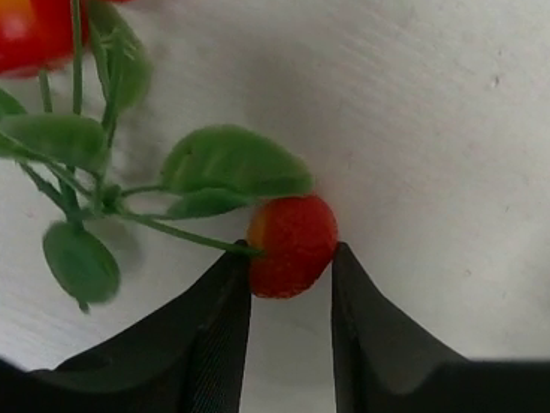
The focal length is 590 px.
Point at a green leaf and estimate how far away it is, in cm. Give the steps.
Location: (233, 159)
Endpoints: (167, 158), (304, 164)
Size in the image = √((304 - 167)² + (164 - 158)²) = 137 px
Physical size ≈ 3.0 cm
Depth = focal length · physical size / size in the image = 590 · 3.0 / 137 = 12.9 cm
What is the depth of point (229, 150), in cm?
12.5
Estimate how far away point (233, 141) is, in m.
0.126
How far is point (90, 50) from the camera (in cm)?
11.8
